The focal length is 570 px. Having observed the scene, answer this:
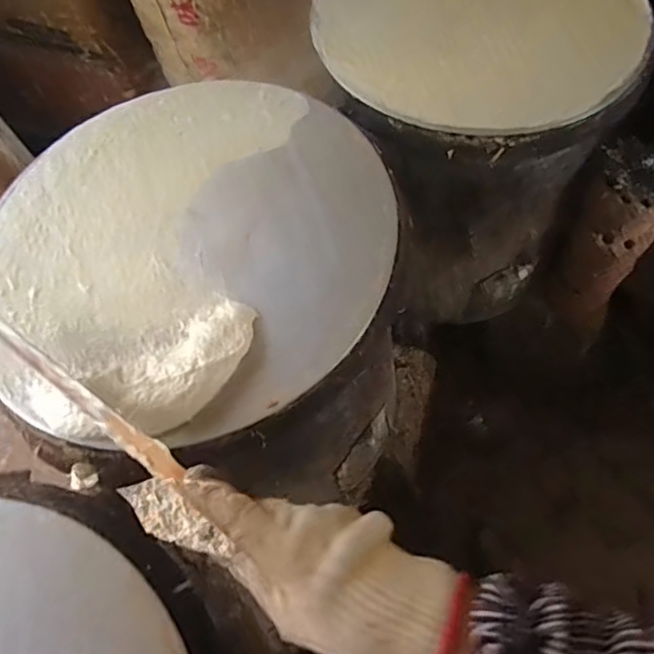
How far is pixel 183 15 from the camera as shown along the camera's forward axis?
84.7 centimetres

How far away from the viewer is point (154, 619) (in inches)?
15.91

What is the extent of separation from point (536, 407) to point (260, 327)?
90.7cm

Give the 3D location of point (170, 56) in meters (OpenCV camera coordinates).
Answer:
(-0.263, -0.459, 0.952)

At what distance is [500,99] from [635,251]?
0.338 m

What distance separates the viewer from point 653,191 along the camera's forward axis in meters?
0.655

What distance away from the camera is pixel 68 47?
1042mm

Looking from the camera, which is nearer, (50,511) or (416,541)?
(50,511)

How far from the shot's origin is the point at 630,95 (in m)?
0.567

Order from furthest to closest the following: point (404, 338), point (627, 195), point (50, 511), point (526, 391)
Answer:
point (526, 391), point (404, 338), point (627, 195), point (50, 511)

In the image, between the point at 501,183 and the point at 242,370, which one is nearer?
the point at 242,370

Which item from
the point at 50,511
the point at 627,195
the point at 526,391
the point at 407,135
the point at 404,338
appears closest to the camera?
the point at 50,511

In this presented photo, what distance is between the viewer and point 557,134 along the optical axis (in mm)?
557

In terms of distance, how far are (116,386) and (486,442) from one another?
936 mm

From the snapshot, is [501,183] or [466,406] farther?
[466,406]

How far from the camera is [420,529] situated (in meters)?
1.191

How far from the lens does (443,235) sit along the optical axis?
74.9 centimetres

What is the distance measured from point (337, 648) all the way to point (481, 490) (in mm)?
954

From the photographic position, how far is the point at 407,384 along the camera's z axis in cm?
95.7

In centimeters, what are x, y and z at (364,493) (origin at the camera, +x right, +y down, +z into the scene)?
(6.1, 25.0, 90.4)

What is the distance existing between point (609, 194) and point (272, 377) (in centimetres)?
49.1

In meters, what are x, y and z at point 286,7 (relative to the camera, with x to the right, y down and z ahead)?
(-0.065, -0.516, 0.885)

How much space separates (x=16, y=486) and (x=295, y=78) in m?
0.753
